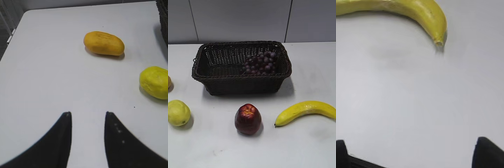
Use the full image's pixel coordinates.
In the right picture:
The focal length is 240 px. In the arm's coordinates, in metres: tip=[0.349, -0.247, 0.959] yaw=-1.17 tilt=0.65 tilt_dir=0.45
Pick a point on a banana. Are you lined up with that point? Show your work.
Banana: pixel (390, 8)
Going straight down, the gripper lands at: (415, 161)
Error right in the picture ≈ -0.034 m
Error up in the picture ≈ 0.210 m
Picture right, in the arm's axes = (cos(yaw), sin(yaw)) = (cos(-1.17), sin(-1.17)) = (0.390, -0.921)
Picture up, in the arm's axes = (-sin(yaw), cos(yaw)) = (0.921, 0.390)
Move = error right × picture right + error up × picture up = -0.034 × (0.390, -0.921) + 0.210 × (0.921, 0.390) = (0.180, 0.113) m
Target = tip + move = (0.349, -0.247) + (0.180, 0.113) = (0.529, -0.134) m
Distance to move = √(0.180² + 0.113²) = 0.213 m
Lined up (within 0.02 m)? 0.213 ≥ 0.02, so no
